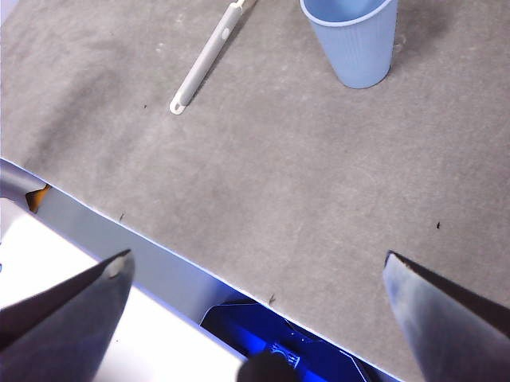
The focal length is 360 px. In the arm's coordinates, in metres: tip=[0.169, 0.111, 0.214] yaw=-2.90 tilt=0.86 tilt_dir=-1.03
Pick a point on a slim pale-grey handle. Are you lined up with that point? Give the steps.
Slim pale-grey handle: pixel (231, 17)
Spot straight below the gripper: (336, 317)
Offset right in the picture ~ -0.099 m
Offset up in the picture ~ 0.366 m
Picture right, in the arm's axes = (cos(yaw), sin(yaw)) = (cos(-2.90), sin(-2.90)) = (-0.971, -0.239)
Picture up, in the arm's axes = (-sin(yaw), cos(yaw)) = (0.239, -0.971)
Move = offset right * picture right + offset up * picture up = -0.099 * (-0.971, -0.239) + 0.366 * (0.239, -0.971) = (0.184, -0.332) m
Target = tip + move = (0.169, 0.111) + (0.184, -0.332) = (0.353, -0.221) m
Distance to move = sqrt(0.184**2 + (-0.332)**2) = 0.380 m
Lined up (within 0.02 m)? 0.380 >= 0.02, so no
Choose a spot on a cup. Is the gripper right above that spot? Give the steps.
Cup: pixel (355, 29)
Spot straight below the gripper: (336, 317)
Offset right in the picture ~ 0.046 m
Offset up in the picture ~ 0.209 m
Picture right, in the arm's axes = (cos(yaw), sin(yaw)) = (cos(-2.90), sin(-2.90)) = (-0.971, -0.239)
Picture up, in the arm's axes = (-sin(yaw), cos(yaw)) = (0.239, -0.971)
Move = offset right * picture right + offset up * picture up = 0.046 * (-0.971, -0.239) + 0.209 * (0.239, -0.971) = (0.005, -0.214) m
Target = tip + move = (0.169, 0.111) + (0.005, -0.214) = (0.174, -0.103) m
Distance to move = sqrt(0.005**2 + (-0.214)**2) = 0.214 m
Lined up (within 0.02 m)? 0.214 >= 0.02, so no
